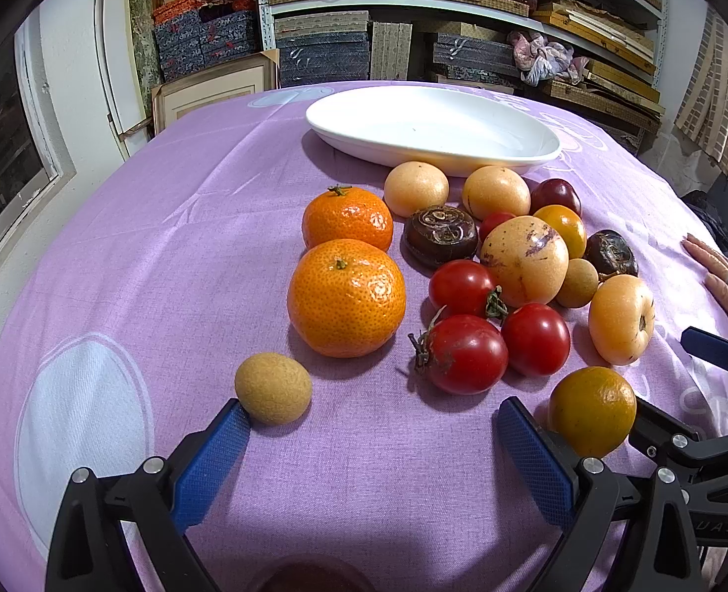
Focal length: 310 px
Can you tell me which is farther away, point (319, 342) or point (339, 162)?
Answer: point (339, 162)
Estimate the distance that separates point (300, 181) and point (214, 199). In m, please. Number only.
Answer: 0.075
distance from camera to point (428, 554)? In m, please. Number only.
Answer: 0.076
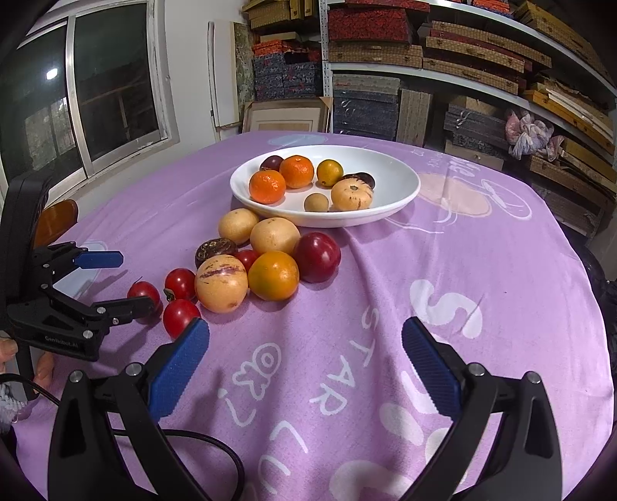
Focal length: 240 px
Can you tell me which is farther away, point (495, 149) or point (365, 89)?
Answer: point (365, 89)
Estimate the distance that separates point (254, 58) and point (495, 149). In m, please. Number only.
Answer: 1.690
distance from camera to point (318, 79)? In m, please. Number only.
Answer: 1.199
